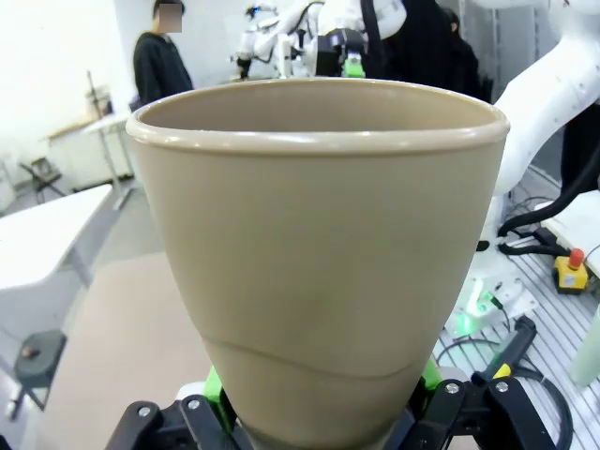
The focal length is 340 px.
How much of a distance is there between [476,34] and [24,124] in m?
5.877

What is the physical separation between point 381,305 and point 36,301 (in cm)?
278.6

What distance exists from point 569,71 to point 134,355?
0.813m

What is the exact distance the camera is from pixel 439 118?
0.291 ft

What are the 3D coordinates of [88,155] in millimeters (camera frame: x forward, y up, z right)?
(3324, 868, -2393)

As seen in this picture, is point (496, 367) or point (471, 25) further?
point (471, 25)

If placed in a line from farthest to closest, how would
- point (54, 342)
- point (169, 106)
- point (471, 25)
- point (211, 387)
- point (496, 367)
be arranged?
point (471, 25)
point (54, 342)
point (496, 367)
point (211, 387)
point (169, 106)

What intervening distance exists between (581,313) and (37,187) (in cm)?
457.5

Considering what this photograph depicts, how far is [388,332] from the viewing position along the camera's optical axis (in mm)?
66

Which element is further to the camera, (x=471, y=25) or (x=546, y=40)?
(x=471, y=25)

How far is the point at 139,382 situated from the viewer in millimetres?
432

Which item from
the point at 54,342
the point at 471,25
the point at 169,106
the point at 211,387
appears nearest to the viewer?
the point at 169,106

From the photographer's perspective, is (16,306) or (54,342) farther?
(16,306)

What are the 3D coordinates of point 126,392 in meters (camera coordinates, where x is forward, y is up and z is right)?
(0.418, -0.235, -0.252)

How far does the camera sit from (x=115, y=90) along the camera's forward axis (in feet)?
10.373

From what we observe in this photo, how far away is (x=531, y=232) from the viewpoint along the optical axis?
78.1 centimetres

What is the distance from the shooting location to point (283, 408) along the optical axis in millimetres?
81

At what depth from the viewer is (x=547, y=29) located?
1.962 m

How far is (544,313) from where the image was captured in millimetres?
592

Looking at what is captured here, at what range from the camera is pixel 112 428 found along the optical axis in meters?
0.365

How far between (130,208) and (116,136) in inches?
32.43

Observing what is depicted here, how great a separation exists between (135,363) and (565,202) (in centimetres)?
70.7

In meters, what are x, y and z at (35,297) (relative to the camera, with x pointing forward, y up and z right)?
(2.015, -0.503, -2.002)
